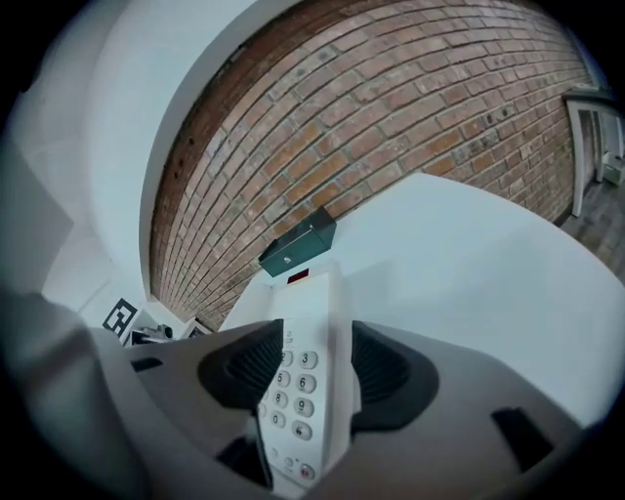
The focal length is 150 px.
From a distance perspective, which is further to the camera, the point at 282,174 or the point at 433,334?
the point at 282,174

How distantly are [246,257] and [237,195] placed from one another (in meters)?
0.296

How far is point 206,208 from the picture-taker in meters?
0.572

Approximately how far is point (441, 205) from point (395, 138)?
0.909 ft

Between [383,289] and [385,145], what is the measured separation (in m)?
0.415

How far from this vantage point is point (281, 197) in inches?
19.55

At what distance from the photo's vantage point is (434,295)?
13.1 cm

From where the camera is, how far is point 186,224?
64.5 cm

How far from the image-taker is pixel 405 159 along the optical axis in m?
0.362

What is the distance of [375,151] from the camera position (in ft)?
1.215

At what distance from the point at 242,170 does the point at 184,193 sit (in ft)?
1.249

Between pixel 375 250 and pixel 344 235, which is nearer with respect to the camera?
pixel 375 250

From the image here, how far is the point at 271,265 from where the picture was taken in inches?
17.89

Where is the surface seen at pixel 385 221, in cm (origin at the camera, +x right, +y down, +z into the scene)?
(15.6, -6.4, 30.3)

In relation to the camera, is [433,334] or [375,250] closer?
[433,334]

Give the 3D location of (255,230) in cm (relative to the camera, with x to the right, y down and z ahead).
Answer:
(-24.6, -8.1, 59.0)

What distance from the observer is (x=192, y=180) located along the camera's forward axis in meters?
0.507
